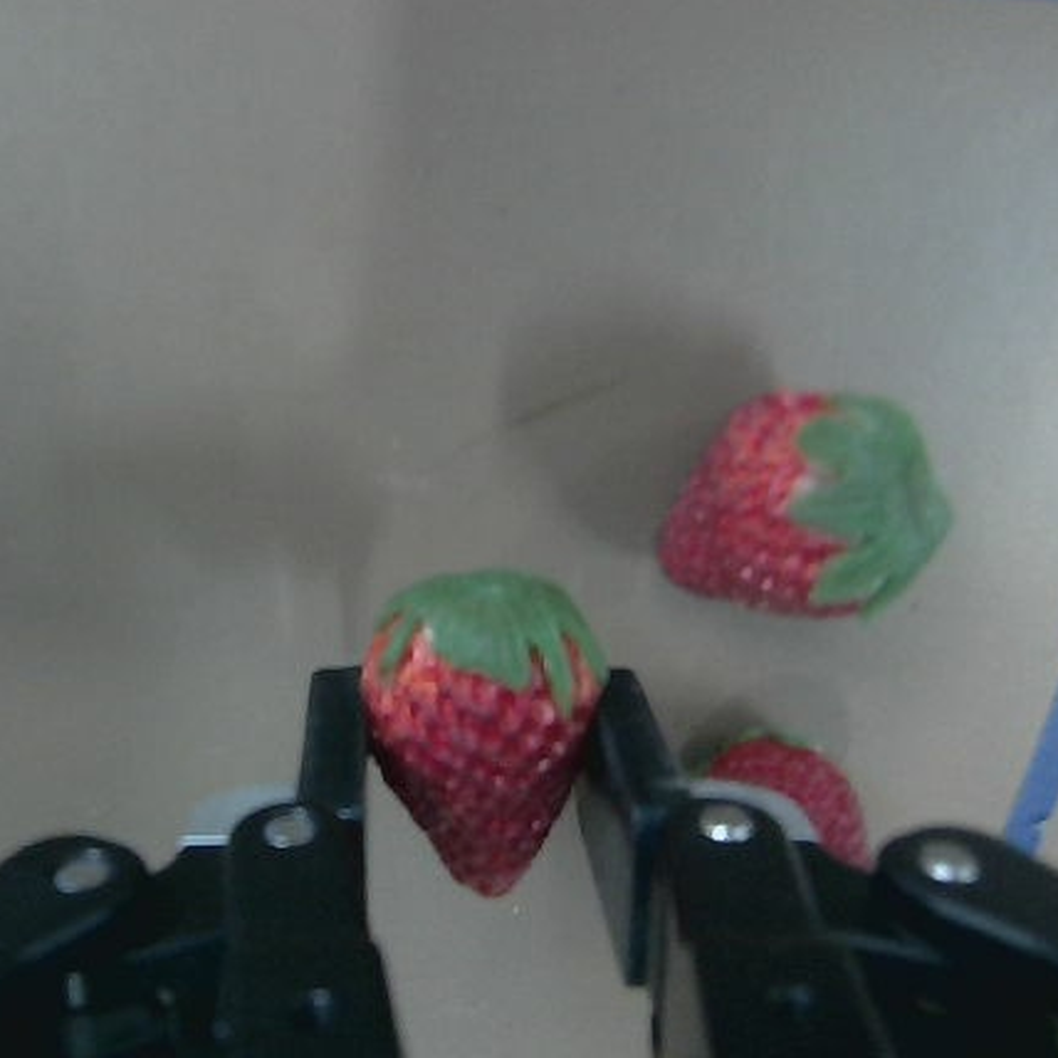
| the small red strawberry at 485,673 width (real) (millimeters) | 29 |
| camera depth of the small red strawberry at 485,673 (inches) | 5.7 |
